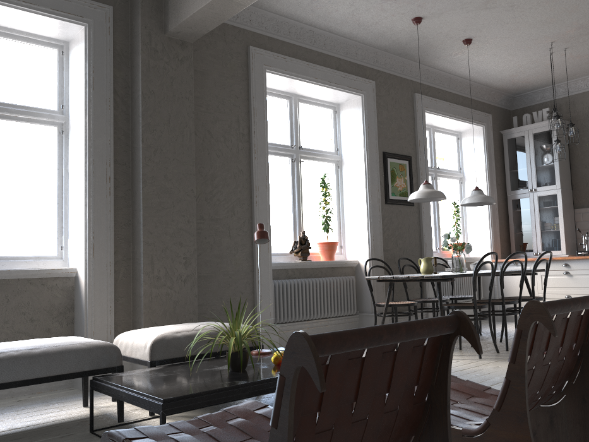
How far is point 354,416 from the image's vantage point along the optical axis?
121 cm

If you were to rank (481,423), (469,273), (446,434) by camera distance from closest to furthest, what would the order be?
(446,434) → (481,423) → (469,273)

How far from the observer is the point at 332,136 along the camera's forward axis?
660 cm

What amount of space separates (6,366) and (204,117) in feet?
9.10

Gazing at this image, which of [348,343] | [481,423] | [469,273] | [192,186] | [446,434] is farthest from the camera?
[469,273]

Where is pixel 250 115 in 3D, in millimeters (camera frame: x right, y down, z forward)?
(-418, -1004, 5324)

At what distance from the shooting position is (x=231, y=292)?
503cm

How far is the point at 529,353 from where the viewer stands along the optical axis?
65.9 inches

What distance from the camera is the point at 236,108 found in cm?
524

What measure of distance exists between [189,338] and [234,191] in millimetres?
1906

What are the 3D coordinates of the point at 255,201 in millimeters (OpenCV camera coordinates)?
(-359, -186, 5250)

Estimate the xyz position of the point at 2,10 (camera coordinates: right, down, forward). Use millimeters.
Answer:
(-2105, -1518, 4112)

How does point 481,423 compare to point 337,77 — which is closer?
point 481,423

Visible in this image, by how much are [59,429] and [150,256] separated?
1523 mm

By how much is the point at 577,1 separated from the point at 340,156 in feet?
9.47

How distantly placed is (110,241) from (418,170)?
13.0 feet

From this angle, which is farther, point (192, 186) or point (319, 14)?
point (319, 14)

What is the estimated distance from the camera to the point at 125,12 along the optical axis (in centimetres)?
463

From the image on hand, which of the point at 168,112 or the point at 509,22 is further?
the point at 509,22

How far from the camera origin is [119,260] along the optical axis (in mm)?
4414

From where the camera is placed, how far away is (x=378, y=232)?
247 inches

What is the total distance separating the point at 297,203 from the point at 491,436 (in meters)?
4.57

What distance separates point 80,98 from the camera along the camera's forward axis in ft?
14.5
